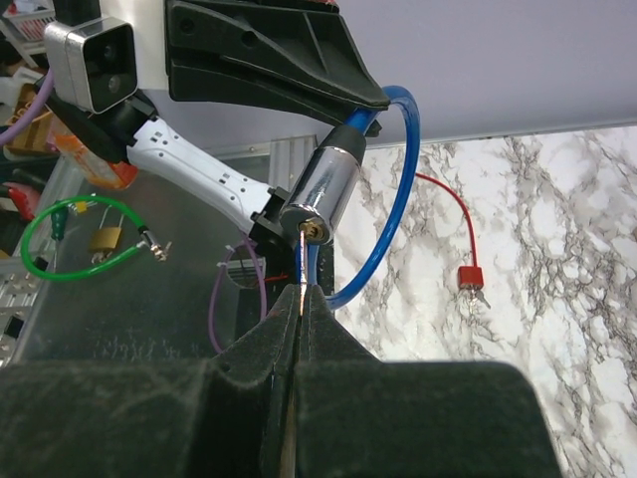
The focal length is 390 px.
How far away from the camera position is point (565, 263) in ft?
1.943

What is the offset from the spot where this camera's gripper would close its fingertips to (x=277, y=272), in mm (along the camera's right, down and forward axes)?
(-65, 31, 489)

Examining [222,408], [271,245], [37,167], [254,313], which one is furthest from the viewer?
[37,167]

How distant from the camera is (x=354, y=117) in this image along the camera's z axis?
201mm

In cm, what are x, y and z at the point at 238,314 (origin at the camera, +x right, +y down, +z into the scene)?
(-13.1, 11.6, 61.9)

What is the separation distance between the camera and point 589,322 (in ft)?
1.774

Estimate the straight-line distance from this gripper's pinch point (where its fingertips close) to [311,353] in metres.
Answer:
0.067

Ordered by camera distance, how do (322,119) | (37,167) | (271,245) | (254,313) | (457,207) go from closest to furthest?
1. (322,119)
2. (271,245)
3. (254,313)
4. (457,207)
5. (37,167)

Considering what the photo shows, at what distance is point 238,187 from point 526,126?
0.611 metres

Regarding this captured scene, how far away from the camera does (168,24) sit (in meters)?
0.201

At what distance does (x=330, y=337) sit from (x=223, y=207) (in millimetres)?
476

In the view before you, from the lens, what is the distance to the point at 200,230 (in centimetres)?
71.9

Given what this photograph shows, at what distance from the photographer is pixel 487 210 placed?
0.662 m

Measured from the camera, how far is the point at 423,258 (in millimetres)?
630

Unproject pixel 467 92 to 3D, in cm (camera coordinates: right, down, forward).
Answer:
(27.2, -27.7, 72.2)

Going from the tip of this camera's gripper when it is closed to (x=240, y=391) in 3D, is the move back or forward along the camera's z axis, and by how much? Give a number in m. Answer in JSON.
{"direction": "back", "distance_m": 0.107}

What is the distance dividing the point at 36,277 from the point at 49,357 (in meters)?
0.169

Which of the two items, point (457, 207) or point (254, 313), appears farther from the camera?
point (457, 207)

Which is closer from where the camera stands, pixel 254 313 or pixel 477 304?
pixel 477 304

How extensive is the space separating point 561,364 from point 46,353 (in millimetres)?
777

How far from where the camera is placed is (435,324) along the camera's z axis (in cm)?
56.9

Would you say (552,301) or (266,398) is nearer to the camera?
(266,398)

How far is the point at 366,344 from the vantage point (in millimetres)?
567

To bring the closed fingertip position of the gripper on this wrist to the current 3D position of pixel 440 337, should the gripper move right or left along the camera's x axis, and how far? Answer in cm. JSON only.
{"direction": "right", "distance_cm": 17.7}

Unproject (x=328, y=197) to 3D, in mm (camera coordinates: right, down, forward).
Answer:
(3, -18, 161)

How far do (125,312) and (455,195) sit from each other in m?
0.597

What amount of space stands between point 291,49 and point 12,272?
0.760 m
